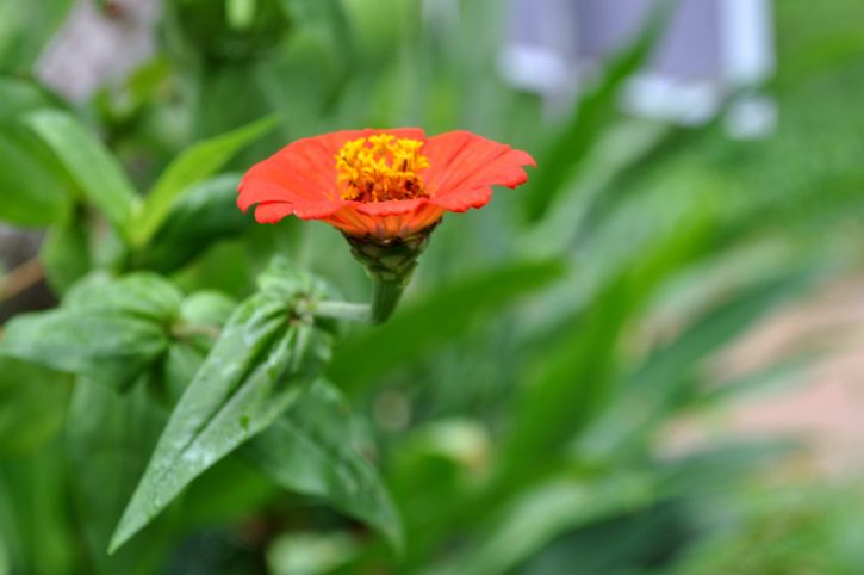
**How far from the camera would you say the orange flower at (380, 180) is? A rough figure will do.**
15 in, roughly.

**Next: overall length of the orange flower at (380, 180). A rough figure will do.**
About 2 in, I think.

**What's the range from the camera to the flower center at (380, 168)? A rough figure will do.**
It's roughly 14 in from the lens.

